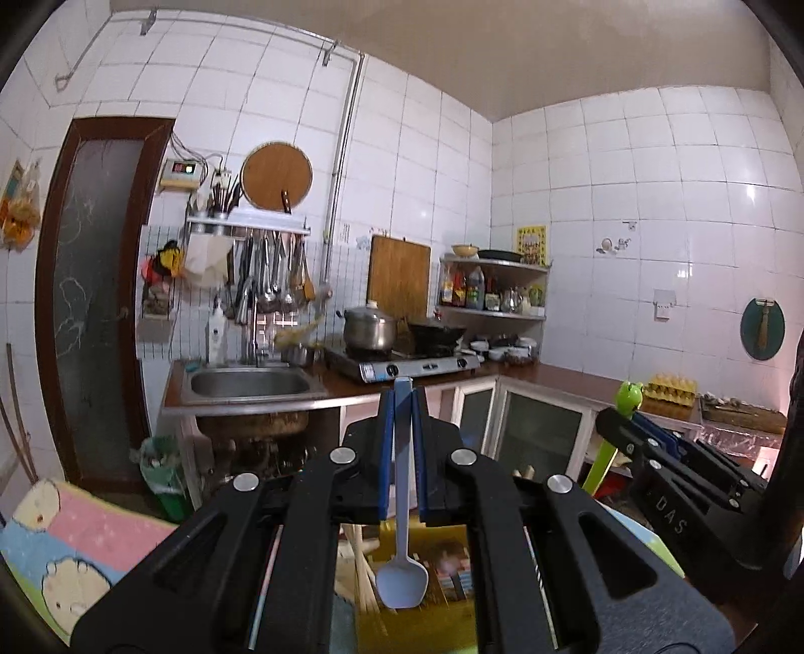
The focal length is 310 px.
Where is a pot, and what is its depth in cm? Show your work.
Position in the image: (370, 328)
Edges: (343, 336), (396, 320)
Size in pixels = sqrt((396 - 343)^2 + (336 - 320)^2) = 55 px
True size: about 23.9 cm
Depth = focal length * true size / size in pixels = 310 * 23.9 / 55 = 134.7 cm
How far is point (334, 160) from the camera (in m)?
1.50
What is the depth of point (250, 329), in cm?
129.3
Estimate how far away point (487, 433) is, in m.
1.60
